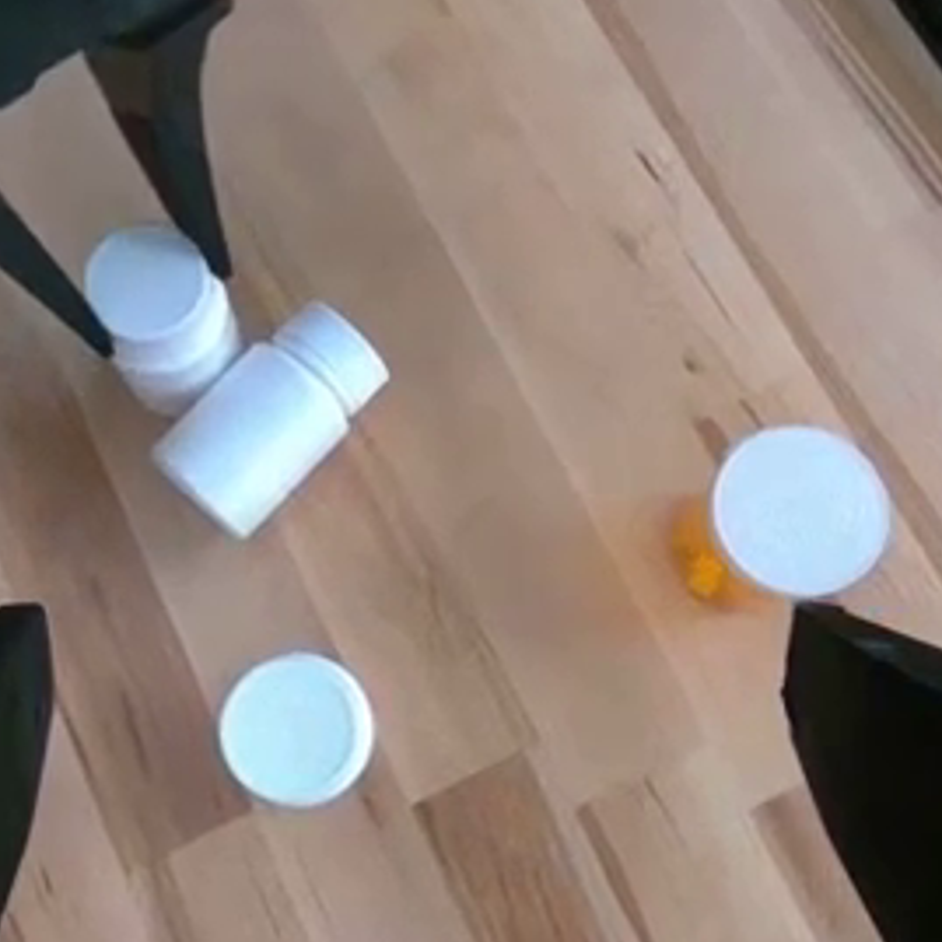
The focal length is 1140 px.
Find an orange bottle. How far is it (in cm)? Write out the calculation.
Pixel: (782, 523)
Edge pixels: (777, 428), (785, 596)
Span in pixels = sqrt((785 - 777)**2 + (596 - 428)**2) = 168 px
True span ~ 4.4 cm
Distance = focal length * true span / span in pixels = 1140 * 4.4 / 168 = 29.9 cm
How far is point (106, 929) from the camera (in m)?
0.341
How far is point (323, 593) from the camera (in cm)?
36.2
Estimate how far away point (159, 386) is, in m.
0.343
